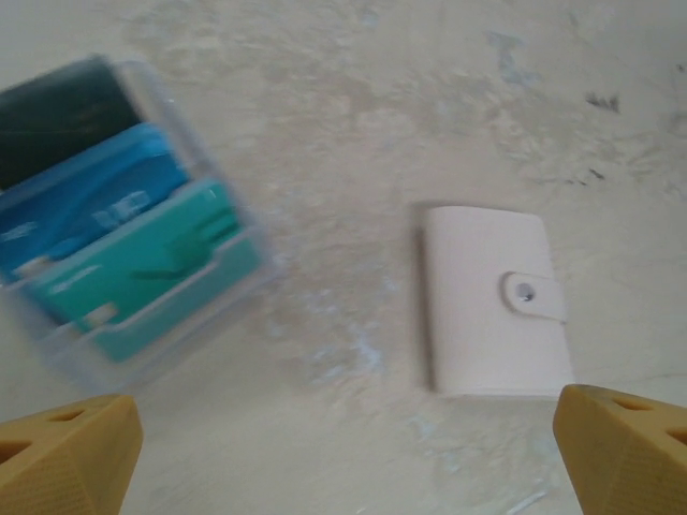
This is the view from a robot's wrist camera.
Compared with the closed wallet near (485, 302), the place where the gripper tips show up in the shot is lower.
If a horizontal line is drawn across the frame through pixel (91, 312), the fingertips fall below it.
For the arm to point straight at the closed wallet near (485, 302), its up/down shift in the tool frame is 5.2 centimeters down.
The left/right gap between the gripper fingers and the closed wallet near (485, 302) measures 7.9 centimeters right.
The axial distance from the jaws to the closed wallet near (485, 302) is 12.6 centimeters.
